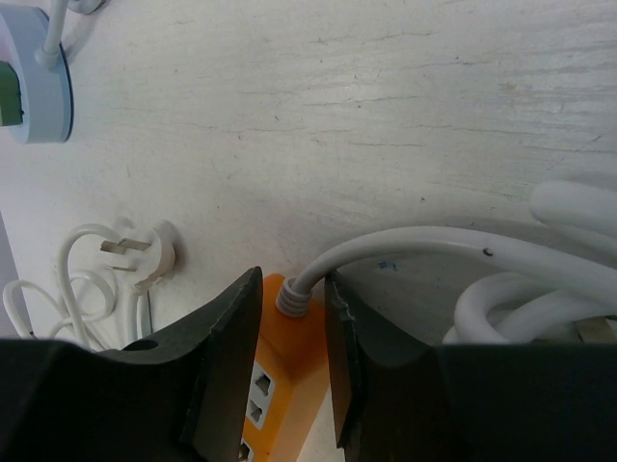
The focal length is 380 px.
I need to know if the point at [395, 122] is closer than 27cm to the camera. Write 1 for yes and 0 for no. 1
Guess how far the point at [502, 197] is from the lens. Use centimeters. 10.1cm.
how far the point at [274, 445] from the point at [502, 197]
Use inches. 4.9in.
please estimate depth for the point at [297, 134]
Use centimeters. 14.4cm.
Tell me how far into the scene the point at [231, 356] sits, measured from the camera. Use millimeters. 90mm.
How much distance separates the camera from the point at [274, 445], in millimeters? 149mm.
